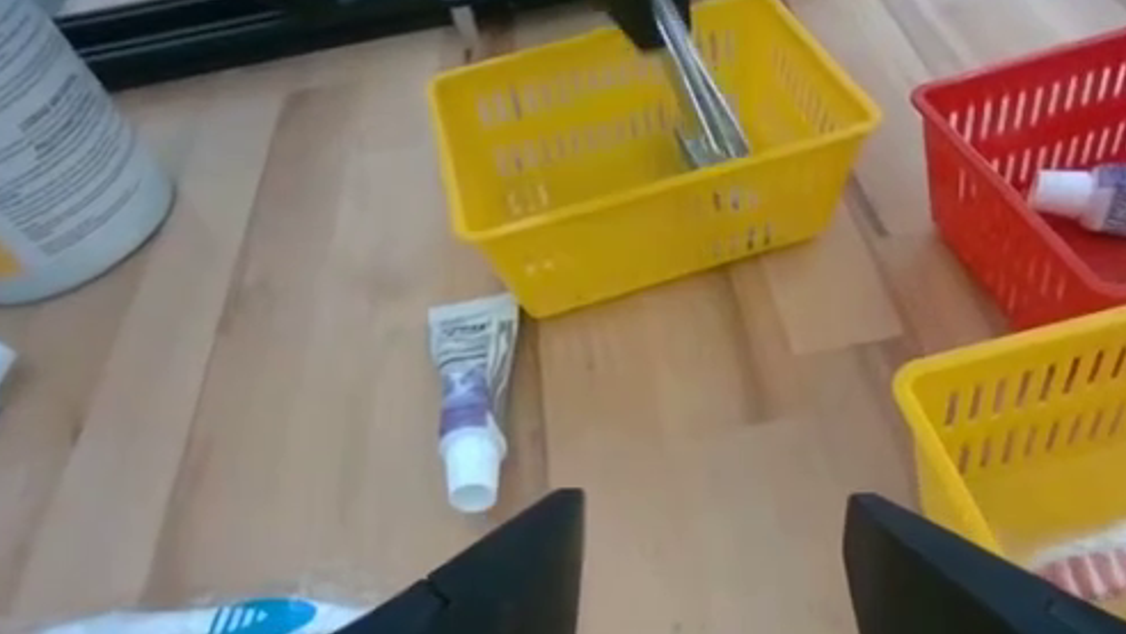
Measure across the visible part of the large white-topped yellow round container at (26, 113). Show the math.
Actual size ≈ 11.8 cm
Opposite edges: (53, 21), (53, 296)
Size in pixels = 296 - 21 = 275 px
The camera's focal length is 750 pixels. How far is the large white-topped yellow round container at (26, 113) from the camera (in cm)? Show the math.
Depth = focal length × actual size / size in pixels = 750 × 11.8 / 275 = 32.2 cm
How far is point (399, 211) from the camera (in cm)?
35.0
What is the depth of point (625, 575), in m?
0.229
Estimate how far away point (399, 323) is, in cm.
30.5
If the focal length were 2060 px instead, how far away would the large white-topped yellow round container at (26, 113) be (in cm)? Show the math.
Depth = focal length × actual size / size in pixels = 2060 × 11.8 / 275 = 88.4 cm
